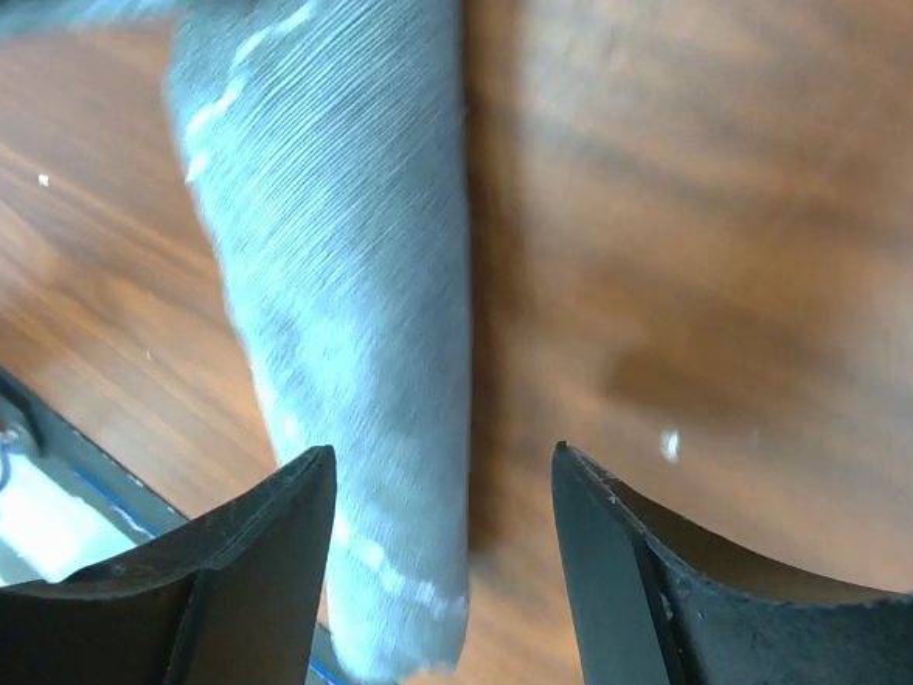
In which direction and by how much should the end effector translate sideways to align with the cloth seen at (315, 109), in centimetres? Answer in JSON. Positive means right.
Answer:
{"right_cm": -2.4}
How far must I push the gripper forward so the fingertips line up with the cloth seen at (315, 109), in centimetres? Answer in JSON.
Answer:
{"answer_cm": 3.5}
